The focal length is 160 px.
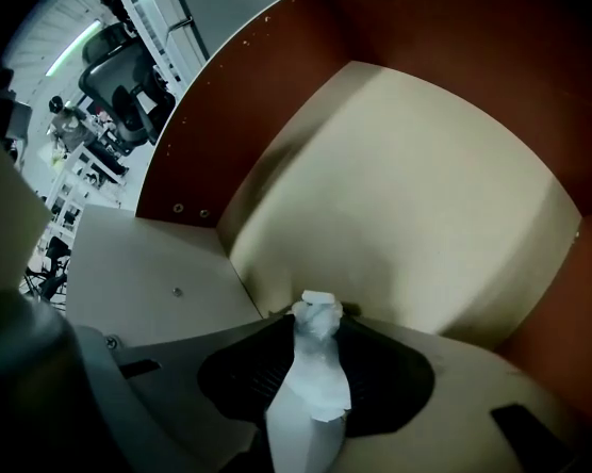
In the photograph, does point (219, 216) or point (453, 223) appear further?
point (219, 216)

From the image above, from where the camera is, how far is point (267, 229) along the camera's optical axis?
0.584 feet

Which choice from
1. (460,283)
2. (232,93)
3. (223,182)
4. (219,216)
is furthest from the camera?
(219,216)

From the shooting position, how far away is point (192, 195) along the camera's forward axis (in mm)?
171

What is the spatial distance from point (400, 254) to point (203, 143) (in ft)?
0.679

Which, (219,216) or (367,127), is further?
(219,216)

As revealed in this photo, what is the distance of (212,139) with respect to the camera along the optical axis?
14.0 centimetres

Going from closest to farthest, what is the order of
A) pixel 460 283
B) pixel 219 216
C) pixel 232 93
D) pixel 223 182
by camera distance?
pixel 460 283, pixel 232 93, pixel 223 182, pixel 219 216

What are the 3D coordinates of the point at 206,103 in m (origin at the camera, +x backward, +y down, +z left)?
(-0.111, -0.117, 0.083)

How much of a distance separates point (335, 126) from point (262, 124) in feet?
0.265

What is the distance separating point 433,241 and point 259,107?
0.670 feet

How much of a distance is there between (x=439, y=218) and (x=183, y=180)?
0.242 m

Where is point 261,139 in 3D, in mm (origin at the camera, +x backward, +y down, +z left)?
(-171, -114, 42)

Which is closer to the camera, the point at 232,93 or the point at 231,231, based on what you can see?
the point at 232,93

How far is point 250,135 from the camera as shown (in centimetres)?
16.1

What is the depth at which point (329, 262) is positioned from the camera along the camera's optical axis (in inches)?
5.53

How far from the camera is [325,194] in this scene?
14.5 cm

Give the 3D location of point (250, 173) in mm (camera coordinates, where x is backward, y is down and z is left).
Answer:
(-197, -81, 59)

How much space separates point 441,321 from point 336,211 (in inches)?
5.04

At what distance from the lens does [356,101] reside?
0.130m

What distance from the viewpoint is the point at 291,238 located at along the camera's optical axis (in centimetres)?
16.2

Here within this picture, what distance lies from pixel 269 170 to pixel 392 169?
13.2 centimetres

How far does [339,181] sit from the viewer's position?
13.9 centimetres
